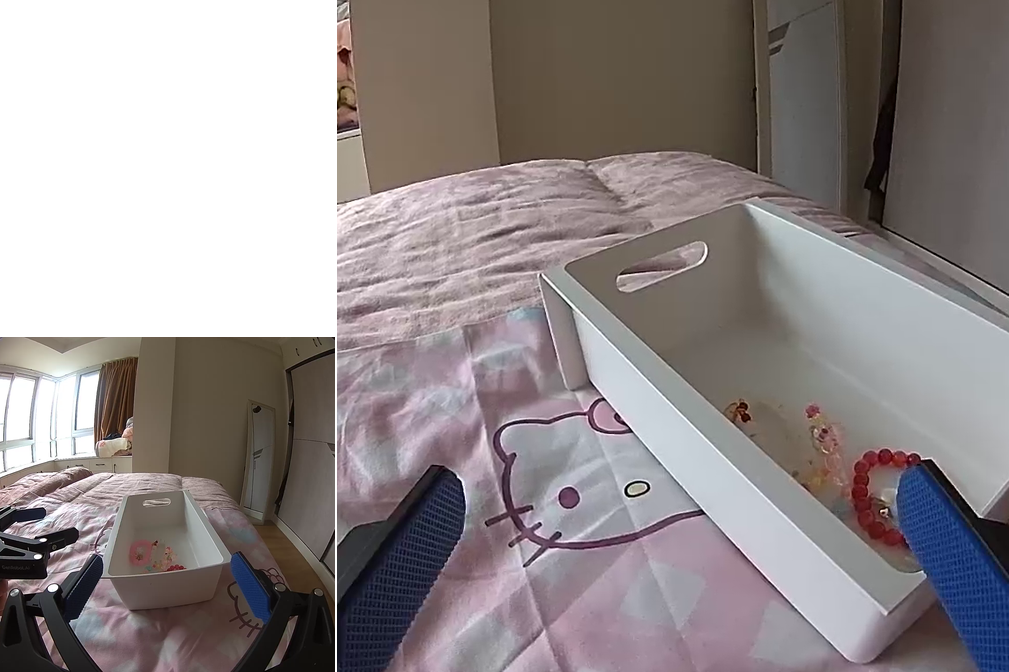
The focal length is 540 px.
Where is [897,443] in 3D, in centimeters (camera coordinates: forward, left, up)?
(32.9, -14.6, -7.1)

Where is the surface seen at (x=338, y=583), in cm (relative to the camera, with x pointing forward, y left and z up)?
(6.8, 5.3, -4.0)

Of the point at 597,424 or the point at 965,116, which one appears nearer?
the point at 597,424

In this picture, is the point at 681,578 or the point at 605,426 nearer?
the point at 681,578

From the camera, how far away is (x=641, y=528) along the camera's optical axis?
290 millimetres

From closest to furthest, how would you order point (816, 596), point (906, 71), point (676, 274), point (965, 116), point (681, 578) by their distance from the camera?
1. point (816, 596)
2. point (681, 578)
3. point (676, 274)
4. point (965, 116)
5. point (906, 71)

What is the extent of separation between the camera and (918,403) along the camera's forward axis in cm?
33.1

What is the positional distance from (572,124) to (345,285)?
1.093 m

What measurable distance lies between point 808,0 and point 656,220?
1413mm

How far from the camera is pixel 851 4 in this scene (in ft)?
5.291

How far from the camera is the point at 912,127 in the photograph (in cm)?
172.1

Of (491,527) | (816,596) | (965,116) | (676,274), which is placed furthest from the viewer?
(965,116)

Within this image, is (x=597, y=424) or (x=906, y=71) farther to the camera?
(x=906, y=71)

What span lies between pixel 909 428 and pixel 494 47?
4.714 ft

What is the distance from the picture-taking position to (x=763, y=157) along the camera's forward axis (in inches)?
66.73

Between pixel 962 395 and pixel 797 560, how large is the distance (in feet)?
0.516

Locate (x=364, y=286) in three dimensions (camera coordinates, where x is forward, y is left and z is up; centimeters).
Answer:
(55.2, 35.6, 5.4)

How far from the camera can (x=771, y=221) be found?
39.6cm

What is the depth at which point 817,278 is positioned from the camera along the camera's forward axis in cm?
37.7

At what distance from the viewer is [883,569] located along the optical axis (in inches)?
6.21

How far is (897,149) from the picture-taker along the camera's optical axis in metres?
1.821

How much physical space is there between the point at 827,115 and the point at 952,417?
1.744m

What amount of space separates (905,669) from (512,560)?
0.213m
